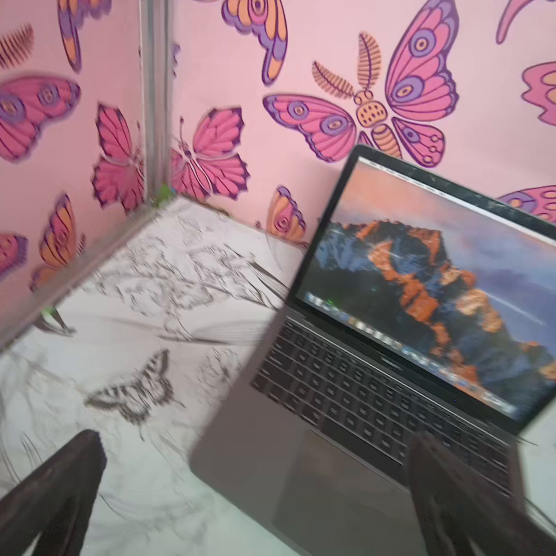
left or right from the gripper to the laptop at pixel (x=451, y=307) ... Right
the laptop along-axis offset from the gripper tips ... 9.0 inches
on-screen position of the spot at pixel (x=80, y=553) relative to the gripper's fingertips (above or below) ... Below
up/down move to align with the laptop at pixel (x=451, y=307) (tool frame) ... 3.9 inches down
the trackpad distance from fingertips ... 9.5 inches
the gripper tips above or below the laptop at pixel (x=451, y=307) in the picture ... Below
